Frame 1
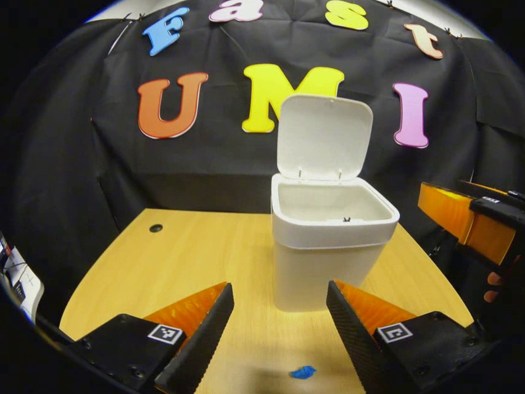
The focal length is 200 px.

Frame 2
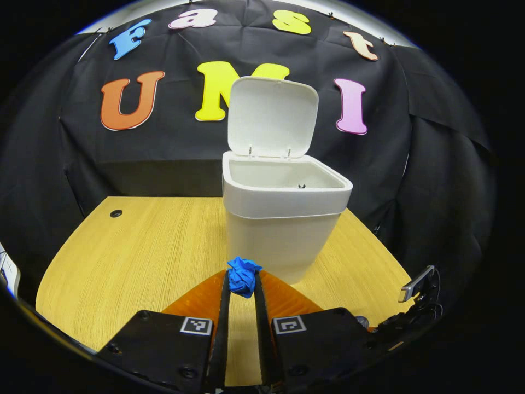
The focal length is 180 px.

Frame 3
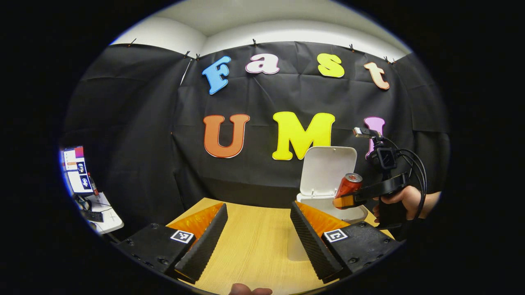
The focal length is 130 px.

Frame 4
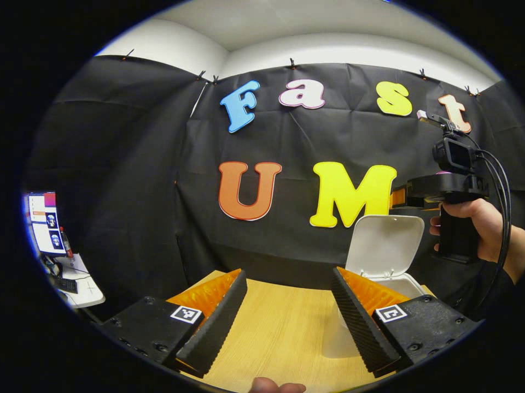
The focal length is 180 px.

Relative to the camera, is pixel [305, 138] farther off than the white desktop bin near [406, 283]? Yep.
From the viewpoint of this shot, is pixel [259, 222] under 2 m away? Yep.
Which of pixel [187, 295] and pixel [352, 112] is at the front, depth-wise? Pixel [187, 295].
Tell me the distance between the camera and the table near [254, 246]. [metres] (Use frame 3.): 0.359 m.
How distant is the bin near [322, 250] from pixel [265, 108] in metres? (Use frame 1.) 0.525 m.
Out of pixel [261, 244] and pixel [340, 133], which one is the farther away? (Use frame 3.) Pixel [340, 133].
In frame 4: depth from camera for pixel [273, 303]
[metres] 0.517 m.
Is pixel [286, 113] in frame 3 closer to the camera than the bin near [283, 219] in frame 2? Nope.
